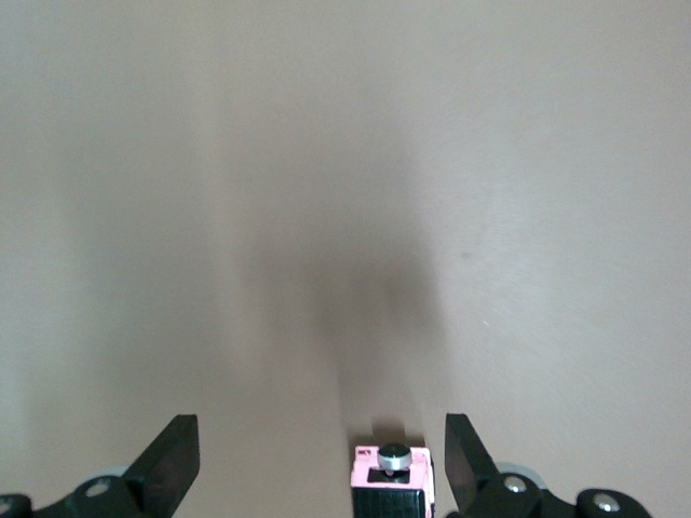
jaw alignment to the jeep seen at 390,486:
Right by 1.3 in, down by 2.8 in.
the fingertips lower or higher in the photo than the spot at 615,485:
Higher.
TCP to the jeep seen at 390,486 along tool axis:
2.6 in.
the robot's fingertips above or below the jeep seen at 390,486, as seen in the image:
Above.
